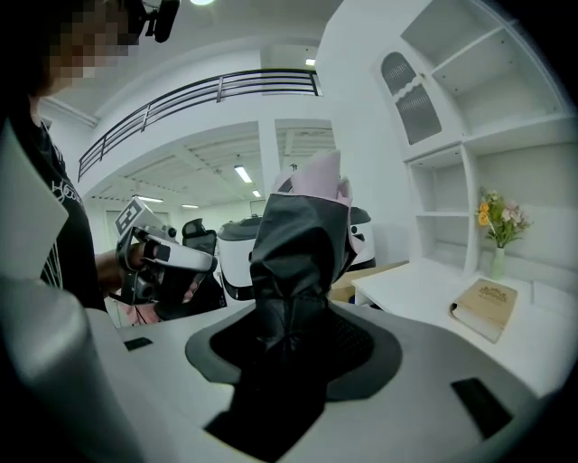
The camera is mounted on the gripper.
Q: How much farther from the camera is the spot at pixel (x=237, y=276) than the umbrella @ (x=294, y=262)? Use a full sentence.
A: Relative to the camera, the spot at pixel (x=237, y=276) is deeper than the umbrella @ (x=294, y=262) by 28.4 inches.
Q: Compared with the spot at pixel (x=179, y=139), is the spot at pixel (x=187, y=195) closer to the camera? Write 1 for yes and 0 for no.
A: 0
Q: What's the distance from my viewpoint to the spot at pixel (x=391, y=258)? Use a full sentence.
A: The estimated depth of the spot at pixel (x=391, y=258) from the camera is 39.6 inches.
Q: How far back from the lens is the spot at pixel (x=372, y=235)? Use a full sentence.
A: From the viewpoint of this photo, the spot at pixel (x=372, y=235) is 39.9 inches away.
